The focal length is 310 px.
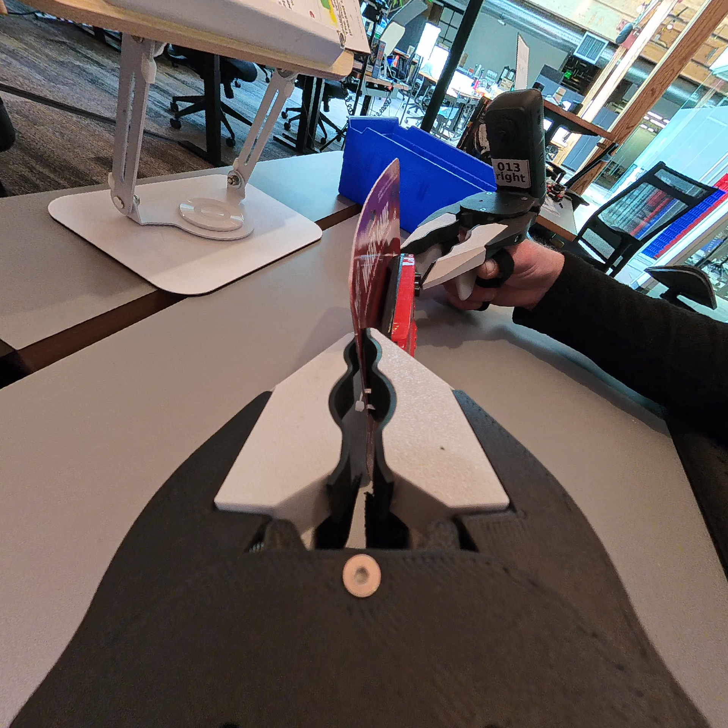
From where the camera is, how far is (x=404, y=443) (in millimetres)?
77

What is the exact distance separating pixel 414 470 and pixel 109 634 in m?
0.058

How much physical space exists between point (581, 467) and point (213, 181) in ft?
1.705

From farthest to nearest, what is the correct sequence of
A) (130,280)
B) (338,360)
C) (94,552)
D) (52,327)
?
(130,280)
(52,327)
(94,552)
(338,360)

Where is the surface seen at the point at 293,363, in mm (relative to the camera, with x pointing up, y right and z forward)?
(0, -57, 247)

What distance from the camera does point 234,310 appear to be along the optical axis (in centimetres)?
26.2

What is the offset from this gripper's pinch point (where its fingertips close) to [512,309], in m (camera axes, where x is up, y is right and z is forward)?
(0.066, 0.220, 0.302)

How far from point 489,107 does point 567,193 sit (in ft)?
8.067

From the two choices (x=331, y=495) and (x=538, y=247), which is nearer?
(x=331, y=495)

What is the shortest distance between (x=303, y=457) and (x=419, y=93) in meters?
6.695

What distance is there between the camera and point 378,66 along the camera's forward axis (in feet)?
8.403

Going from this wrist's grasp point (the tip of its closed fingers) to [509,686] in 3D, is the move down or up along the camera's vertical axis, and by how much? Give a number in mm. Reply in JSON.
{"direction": "down", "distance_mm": 56}

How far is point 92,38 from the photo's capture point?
3033mm

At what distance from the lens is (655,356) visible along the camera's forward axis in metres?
0.349

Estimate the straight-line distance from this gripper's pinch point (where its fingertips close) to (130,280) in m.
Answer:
0.218

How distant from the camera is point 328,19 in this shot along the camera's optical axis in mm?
294

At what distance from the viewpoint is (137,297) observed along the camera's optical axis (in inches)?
9.36

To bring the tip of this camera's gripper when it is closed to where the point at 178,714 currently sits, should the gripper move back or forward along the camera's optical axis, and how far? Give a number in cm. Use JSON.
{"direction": "back", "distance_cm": 11.5}

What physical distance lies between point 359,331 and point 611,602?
0.100 metres

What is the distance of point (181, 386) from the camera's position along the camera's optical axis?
0.665ft

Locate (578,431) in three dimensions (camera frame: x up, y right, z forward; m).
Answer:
(-0.069, 0.220, 0.312)

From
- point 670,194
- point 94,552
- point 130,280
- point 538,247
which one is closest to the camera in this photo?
point 94,552

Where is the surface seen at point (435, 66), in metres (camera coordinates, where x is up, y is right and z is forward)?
(4.660, 1.118, 4.779)

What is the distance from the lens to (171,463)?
6.76 inches

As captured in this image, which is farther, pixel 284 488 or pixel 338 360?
pixel 338 360

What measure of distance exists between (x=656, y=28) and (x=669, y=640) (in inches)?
294.53

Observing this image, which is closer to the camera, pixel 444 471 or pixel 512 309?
pixel 444 471
